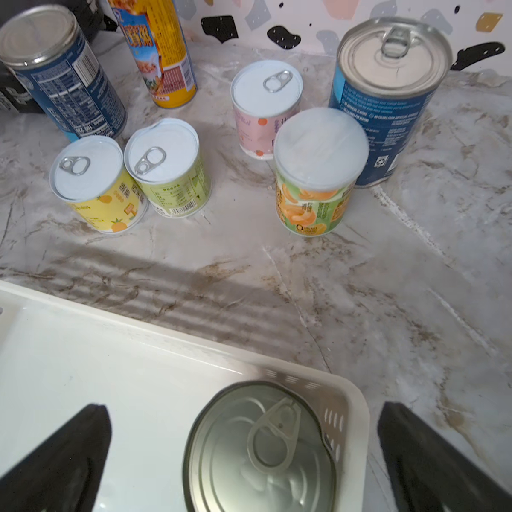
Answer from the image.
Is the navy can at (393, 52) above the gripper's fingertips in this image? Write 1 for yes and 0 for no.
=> 1
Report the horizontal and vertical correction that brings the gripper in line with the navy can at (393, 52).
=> right: 11.8 cm and up: 12.1 cm
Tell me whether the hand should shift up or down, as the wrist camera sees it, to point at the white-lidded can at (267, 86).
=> up
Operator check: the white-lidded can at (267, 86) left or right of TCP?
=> right
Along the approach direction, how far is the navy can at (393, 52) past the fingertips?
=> 21.7 cm
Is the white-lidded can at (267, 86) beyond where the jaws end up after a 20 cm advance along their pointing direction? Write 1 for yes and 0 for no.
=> 1
